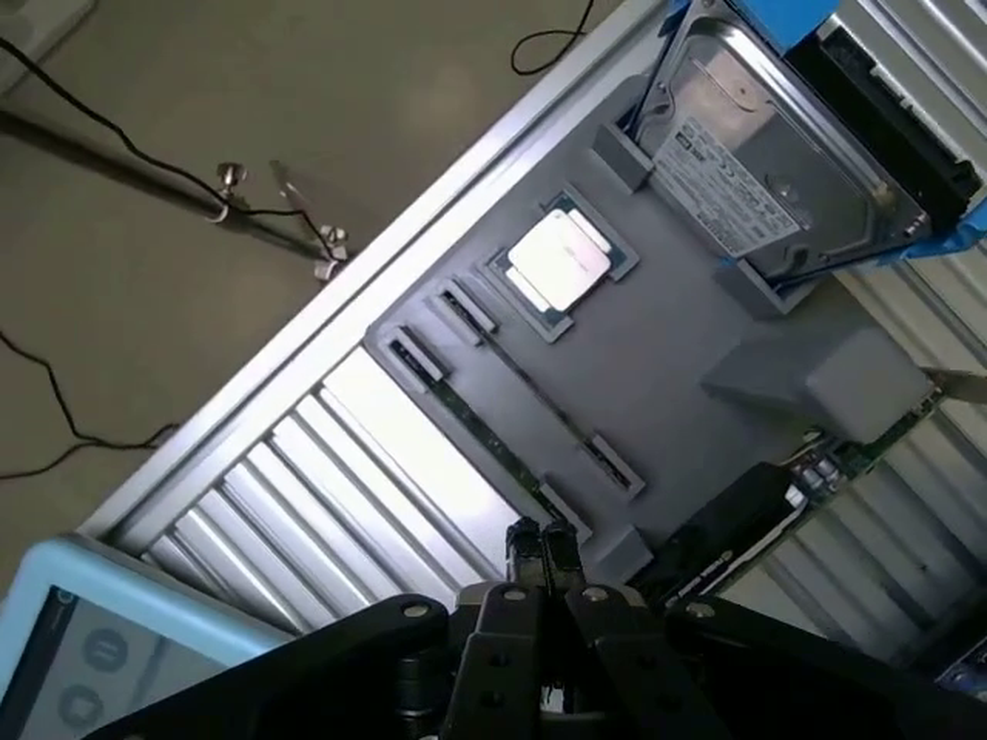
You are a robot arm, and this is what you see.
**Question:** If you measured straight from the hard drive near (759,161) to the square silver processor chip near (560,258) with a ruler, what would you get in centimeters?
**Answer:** About 11.4 centimeters

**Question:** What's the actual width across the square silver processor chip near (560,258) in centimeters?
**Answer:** About 4.9 centimeters

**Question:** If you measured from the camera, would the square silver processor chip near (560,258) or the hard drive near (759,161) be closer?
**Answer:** The hard drive

